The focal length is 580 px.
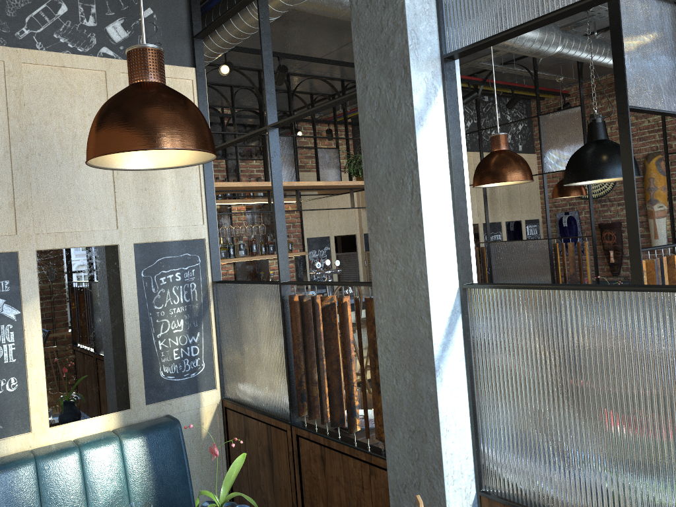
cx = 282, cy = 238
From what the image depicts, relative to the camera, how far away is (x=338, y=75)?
6166mm

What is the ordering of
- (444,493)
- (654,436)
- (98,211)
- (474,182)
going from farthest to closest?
(474,182)
(98,211)
(444,493)
(654,436)

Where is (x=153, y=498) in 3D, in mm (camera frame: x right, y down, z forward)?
(-551, 1116, 2494)

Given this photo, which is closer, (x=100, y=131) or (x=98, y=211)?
(x=100, y=131)

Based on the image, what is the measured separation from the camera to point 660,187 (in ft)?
21.5

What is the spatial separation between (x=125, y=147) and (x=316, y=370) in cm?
127

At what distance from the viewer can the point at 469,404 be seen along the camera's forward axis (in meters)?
1.68

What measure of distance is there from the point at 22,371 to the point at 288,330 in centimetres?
114

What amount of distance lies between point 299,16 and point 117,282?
9.05 ft

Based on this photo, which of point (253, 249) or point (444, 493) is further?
point (253, 249)

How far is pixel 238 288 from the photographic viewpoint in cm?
278

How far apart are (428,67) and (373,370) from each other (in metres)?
1.03

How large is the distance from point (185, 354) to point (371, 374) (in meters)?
1.15

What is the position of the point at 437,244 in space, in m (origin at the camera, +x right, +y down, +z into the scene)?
(0.44, 0.02, 1.64)

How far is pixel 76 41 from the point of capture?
2677 mm

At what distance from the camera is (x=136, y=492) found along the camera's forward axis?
2465 mm

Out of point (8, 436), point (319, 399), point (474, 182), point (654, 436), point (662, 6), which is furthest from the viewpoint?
point (474, 182)

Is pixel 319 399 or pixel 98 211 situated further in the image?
pixel 98 211

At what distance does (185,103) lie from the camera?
5.18 ft

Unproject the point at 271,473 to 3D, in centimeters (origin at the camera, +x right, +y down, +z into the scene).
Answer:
(-5, 106, 262)

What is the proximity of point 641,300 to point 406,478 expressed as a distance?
33.0 inches

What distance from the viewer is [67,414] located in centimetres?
255

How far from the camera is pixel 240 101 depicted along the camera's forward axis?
22.8ft
